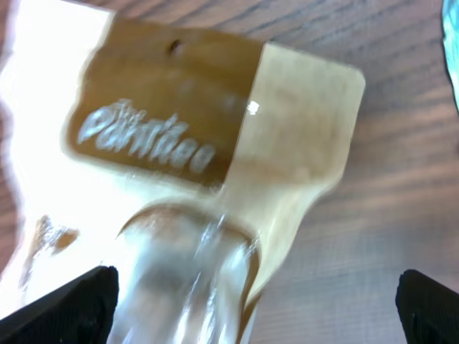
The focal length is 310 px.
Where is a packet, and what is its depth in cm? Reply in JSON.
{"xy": [180, 125], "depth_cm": 14.4}
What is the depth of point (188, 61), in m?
0.139
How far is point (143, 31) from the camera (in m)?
0.141
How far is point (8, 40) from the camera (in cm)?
15.2
